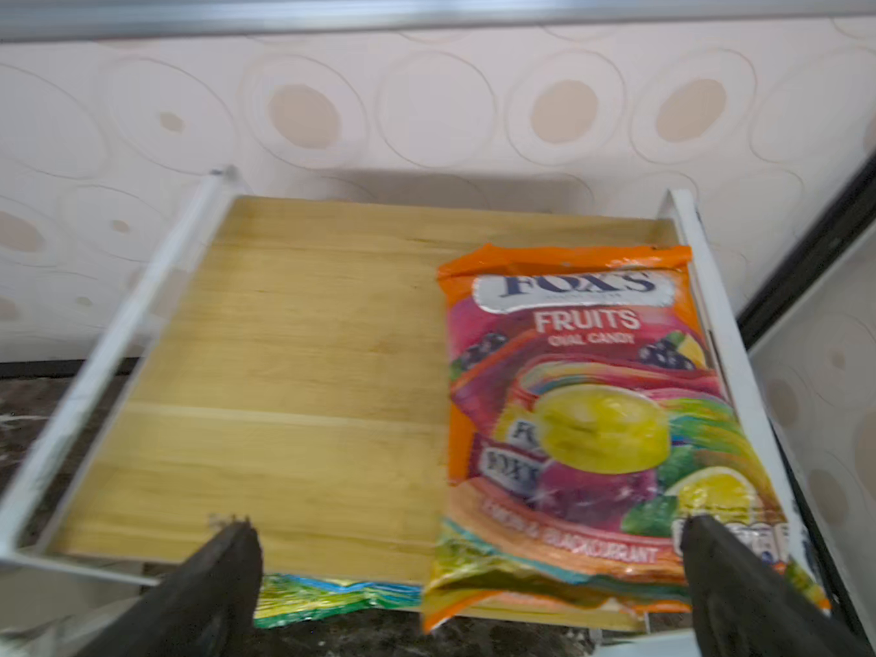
the orange packet at (582,408) horizontal side vs hand = right
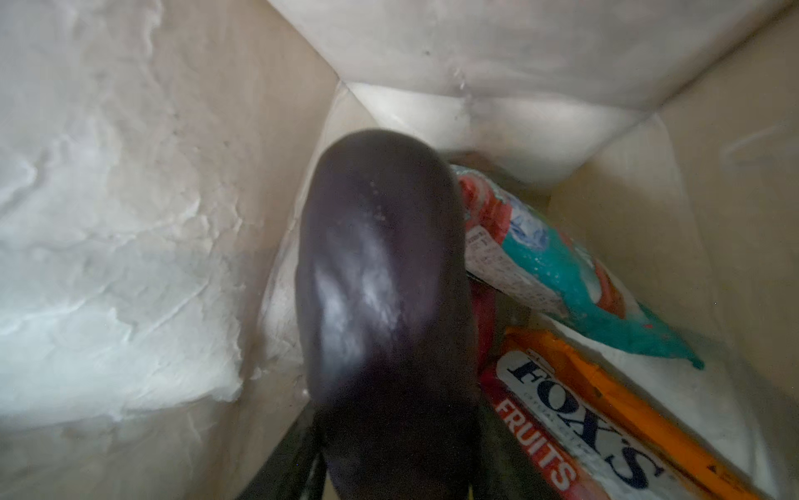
the teal packet at (554,269) horizontal side vs hand = right
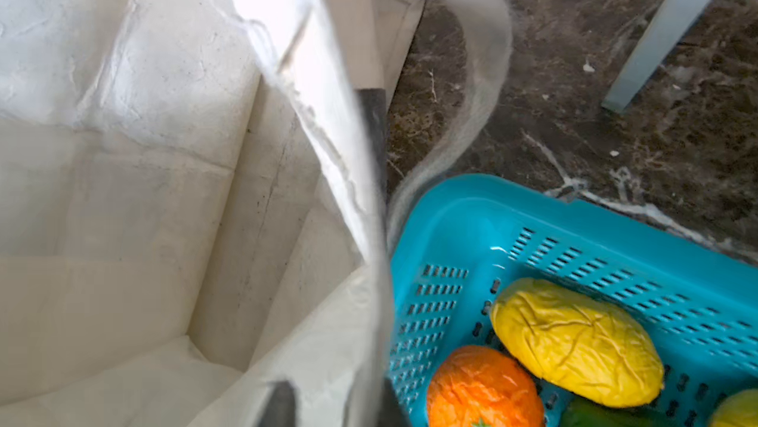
the teal basket at (689,263) horizontal side vs hand = right
